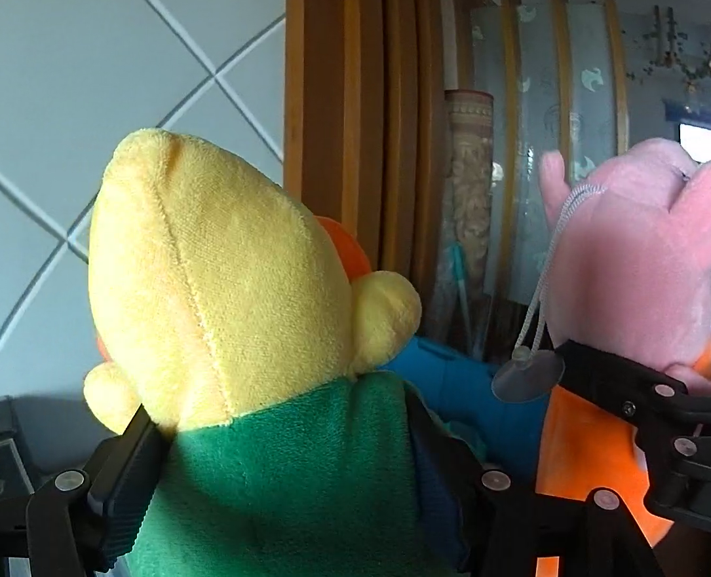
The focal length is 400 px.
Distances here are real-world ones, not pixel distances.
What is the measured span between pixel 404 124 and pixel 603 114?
839 mm

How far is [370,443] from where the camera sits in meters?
0.090

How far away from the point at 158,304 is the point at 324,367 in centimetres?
4.1

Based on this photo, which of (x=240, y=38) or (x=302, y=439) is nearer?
(x=302, y=439)

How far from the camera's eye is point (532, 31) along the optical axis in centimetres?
122.6

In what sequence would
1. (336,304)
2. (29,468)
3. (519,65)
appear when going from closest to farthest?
(336,304) → (29,468) → (519,65)

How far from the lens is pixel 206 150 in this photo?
8.8 centimetres

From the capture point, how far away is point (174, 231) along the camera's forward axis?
0.080 m

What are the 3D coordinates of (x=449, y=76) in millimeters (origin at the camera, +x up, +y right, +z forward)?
(800, 387, 1371)

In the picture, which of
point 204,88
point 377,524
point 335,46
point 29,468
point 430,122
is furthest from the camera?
point 430,122

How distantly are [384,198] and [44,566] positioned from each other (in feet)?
3.174

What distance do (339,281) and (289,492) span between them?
0.176 ft

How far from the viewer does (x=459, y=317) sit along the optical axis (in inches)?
51.20

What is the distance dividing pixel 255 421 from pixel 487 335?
1.623 metres

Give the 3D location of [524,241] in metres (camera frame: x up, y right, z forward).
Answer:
(0.178, 0.664, 1.474)

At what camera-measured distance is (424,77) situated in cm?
96.4

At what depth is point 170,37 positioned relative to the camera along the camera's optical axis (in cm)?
59.0

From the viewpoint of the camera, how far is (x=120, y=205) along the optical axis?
78 mm

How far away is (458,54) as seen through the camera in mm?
1375

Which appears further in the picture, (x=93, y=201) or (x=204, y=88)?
(x=204, y=88)

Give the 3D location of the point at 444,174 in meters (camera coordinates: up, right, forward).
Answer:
(0.337, 0.275, 1.164)

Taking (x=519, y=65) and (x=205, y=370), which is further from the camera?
(x=519, y=65)

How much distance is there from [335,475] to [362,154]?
32.00 inches
